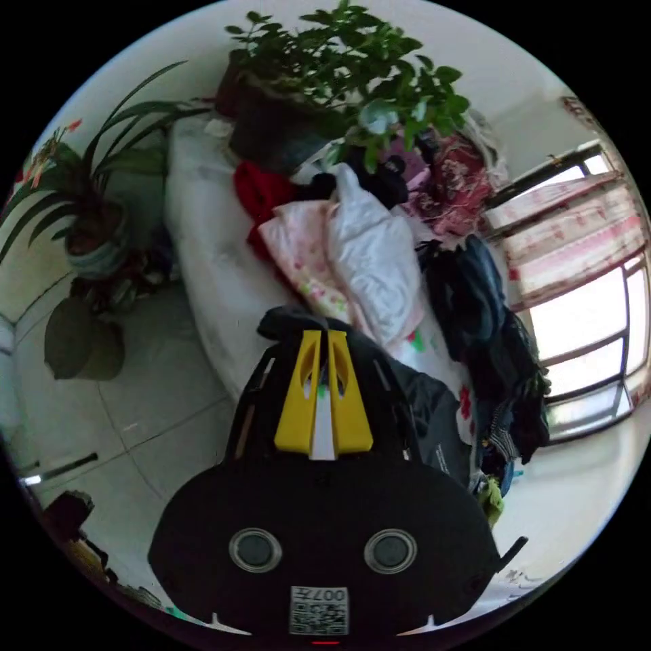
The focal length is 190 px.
[request] Estimate the distance between the camera and the surface at (x=224, y=266). Measure in metres.
[reply] 0.292m
[request] From where the camera is, is the surface at (x=454, y=353) the more distant one compared to the surface at (x=175, y=205)?
[reply] yes
[request] Please determine how far apart the surface at (x=175, y=205) and the surface at (x=201, y=302) are. Measure in metres.
[reply] 0.244m
[request] In terms of distance from the camera, does the surface at (x=460, y=185) exceed the surface at (x=324, y=275)?
[reply] yes
[request] What is the distance between the surface at (x=324, y=275) and the surface at (x=454, y=353), measured point to point? Measure in metres.
[reply] 0.592m
[request] Depth check: which is nearer the camera, the surface at (x=287, y=191) or the surface at (x=201, y=302)?
[reply] the surface at (x=201, y=302)
[request] how far between the surface at (x=224, y=266) and the surface at (x=460, y=185)
Measure in metres.
[reply] 1.090m
